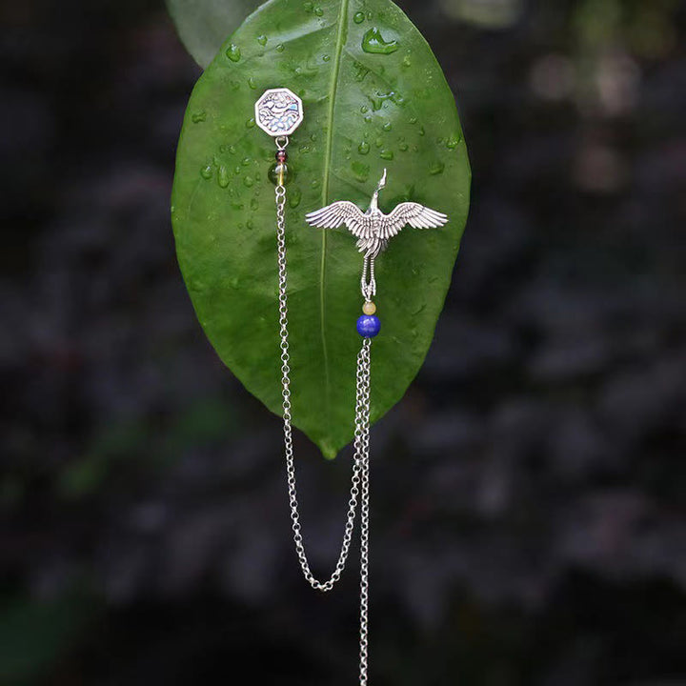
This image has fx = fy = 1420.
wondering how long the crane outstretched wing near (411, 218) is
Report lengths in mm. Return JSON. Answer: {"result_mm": 15}
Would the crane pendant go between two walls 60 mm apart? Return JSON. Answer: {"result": true}
